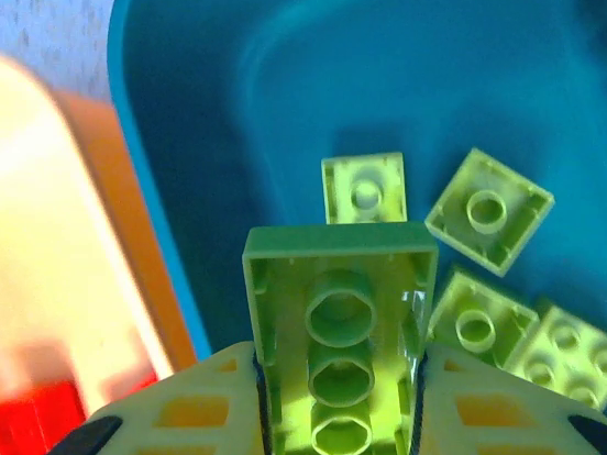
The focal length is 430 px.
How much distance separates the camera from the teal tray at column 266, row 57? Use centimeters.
18.1 cm
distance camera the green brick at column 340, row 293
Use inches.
2.9 in
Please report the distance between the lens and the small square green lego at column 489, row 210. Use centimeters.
15.1 cm
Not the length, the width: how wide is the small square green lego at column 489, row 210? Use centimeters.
3.2 cm
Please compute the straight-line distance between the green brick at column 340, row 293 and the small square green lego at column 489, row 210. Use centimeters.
9.6 cm
